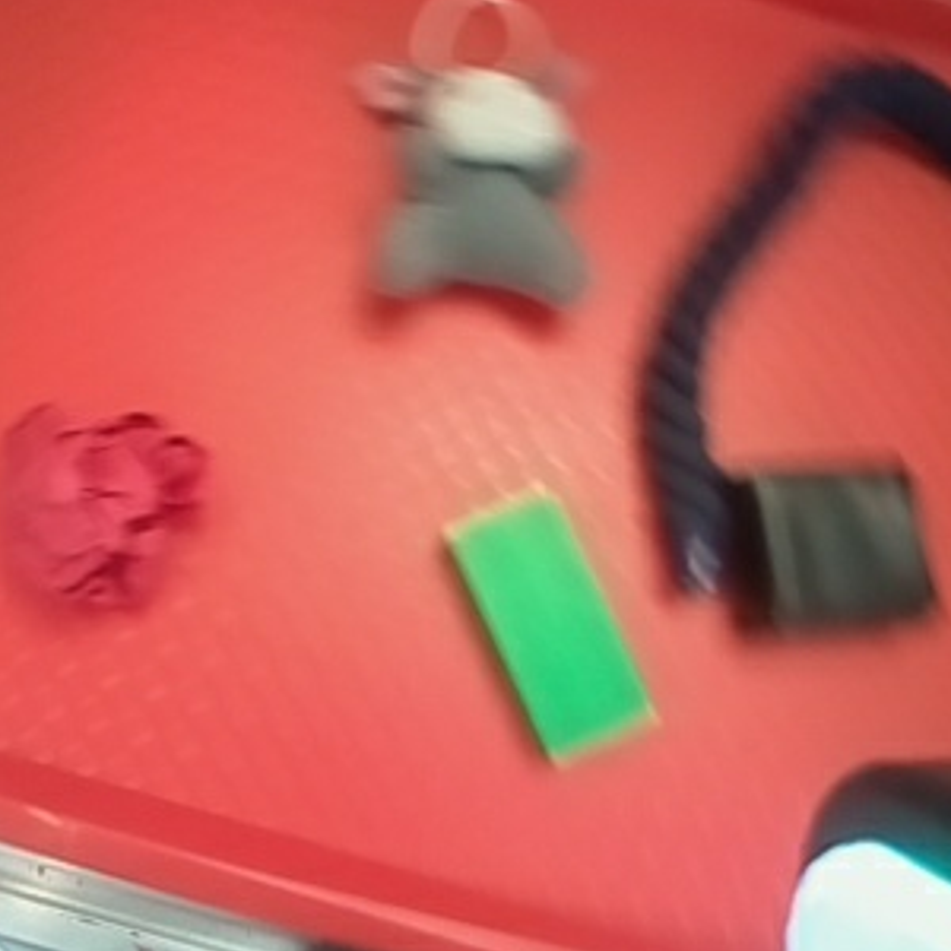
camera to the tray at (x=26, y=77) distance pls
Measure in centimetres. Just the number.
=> 28.9
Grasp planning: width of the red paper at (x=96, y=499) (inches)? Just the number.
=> 2.0
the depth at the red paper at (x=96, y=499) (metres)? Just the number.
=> 0.258
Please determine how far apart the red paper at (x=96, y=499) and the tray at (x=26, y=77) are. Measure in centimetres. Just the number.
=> 12.7
